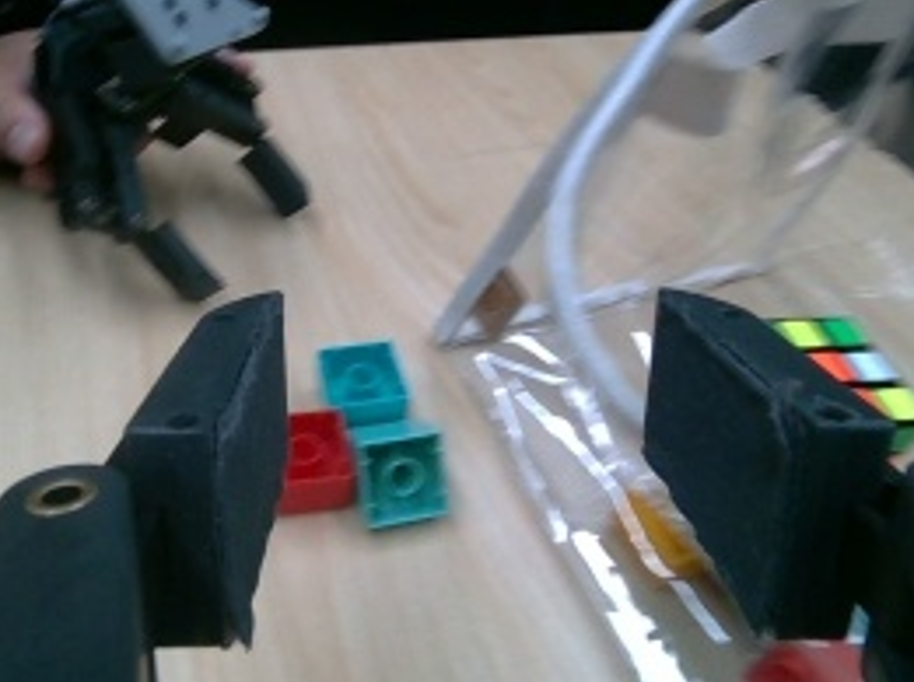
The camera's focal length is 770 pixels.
Operator: Not the length, the width: how wide is the teal block at (397, 445)? Measure in centimeters.
Robot: 3.0
Operator: Find the depth of the red block at (320, 459). Measure in centimeters.
Robot: 27.7
